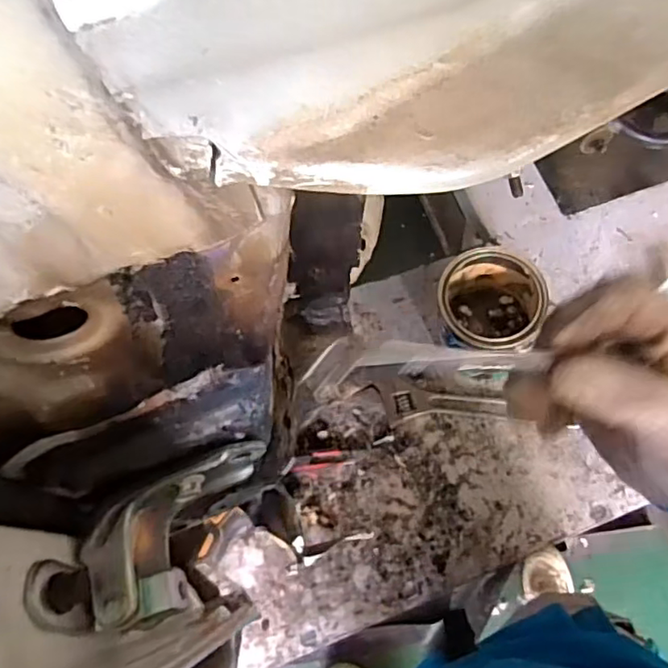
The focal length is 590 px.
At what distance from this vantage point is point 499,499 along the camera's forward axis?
2.844 ft

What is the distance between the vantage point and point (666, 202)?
1019mm

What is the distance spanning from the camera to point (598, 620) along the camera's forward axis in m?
0.508

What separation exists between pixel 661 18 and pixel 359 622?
86.9cm

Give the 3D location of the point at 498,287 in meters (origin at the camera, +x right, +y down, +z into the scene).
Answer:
(0.285, -0.080, 0.961)

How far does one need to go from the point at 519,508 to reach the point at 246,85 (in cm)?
85.3

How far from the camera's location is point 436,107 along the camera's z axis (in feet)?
0.412

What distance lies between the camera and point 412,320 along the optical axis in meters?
0.986

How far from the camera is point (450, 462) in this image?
895 mm

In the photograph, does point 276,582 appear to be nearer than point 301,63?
No

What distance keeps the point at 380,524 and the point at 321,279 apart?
0.595m

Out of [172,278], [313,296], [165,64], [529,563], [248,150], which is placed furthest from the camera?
[529,563]

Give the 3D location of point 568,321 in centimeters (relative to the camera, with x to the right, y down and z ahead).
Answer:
(10.9, -0.6, 25.6)

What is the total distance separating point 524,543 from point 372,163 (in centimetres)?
83.5

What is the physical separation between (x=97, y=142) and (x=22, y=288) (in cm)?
5.2

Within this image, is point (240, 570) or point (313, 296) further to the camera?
point (240, 570)

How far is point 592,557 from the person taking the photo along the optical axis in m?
1.299

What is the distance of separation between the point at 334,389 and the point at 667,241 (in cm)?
77.5

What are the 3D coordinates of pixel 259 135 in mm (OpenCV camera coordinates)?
(-15, -44, 132)

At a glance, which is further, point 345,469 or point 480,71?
point 345,469

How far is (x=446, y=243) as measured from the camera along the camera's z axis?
1.582 m

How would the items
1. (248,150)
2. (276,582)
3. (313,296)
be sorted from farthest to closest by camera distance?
(276,582) > (313,296) > (248,150)

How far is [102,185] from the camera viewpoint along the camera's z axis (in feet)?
0.462
